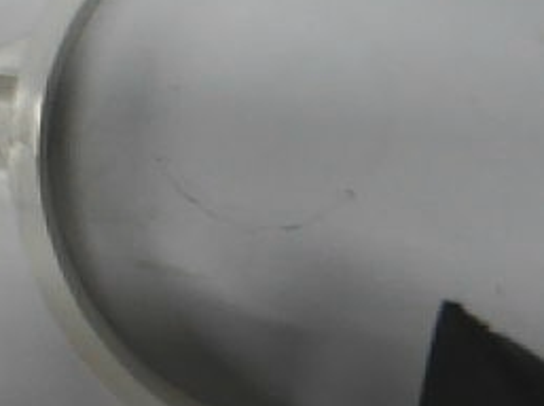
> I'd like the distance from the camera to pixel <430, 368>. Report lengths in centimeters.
12.5cm
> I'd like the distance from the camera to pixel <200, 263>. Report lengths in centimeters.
21.2cm
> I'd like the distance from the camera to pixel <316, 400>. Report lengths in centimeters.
21.6cm
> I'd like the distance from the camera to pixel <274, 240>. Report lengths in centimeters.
21.3cm
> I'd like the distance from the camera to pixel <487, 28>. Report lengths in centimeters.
21.6cm
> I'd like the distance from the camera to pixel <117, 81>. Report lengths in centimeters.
20.8cm
